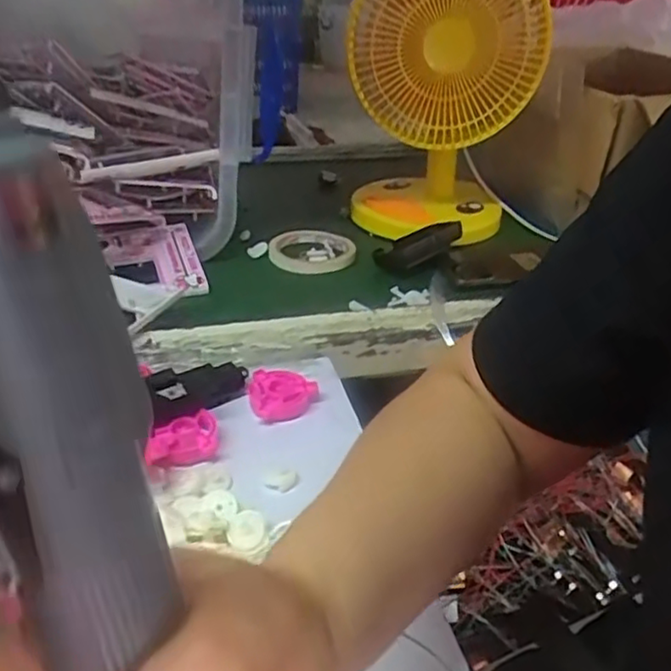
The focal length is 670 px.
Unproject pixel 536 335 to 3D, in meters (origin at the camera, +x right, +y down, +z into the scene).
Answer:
(0.101, 0.000, 0.337)

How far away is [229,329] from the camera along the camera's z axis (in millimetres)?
609

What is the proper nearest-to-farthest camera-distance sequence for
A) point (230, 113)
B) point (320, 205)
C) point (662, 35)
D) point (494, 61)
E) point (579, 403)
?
1. point (579, 403)
2. point (230, 113)
3. point (494, 61)
4. point (320, 205)
5. point (662, 35)

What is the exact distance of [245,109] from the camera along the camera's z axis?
0.672 meters

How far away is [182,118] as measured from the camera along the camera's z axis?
80.4 centimetres

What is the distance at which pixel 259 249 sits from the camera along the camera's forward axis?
77.8cm

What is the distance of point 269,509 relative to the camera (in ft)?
1.448

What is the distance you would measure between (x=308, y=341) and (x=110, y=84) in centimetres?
43.0

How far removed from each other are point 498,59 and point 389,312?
1.034ft

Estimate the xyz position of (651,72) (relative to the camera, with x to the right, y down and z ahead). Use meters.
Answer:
(0.497, -0.414, 1.055)

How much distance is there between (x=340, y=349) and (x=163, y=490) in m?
0.220

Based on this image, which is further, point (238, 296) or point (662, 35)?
point (662, 35)

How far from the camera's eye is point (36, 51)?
26.76 inches

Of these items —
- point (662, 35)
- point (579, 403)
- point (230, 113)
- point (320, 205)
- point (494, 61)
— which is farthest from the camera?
point (662, 35)

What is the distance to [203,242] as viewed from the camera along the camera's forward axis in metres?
0.752

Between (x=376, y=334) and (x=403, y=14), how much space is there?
1.151ft

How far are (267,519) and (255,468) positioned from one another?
0.052 m

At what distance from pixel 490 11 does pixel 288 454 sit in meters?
0.511

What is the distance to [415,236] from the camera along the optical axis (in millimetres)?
793

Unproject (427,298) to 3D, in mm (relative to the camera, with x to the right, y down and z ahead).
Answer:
(93, -37, 675)

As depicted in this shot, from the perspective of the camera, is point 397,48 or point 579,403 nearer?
point 579,403

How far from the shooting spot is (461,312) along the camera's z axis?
2.127 ft

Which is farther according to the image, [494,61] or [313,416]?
[494,61]
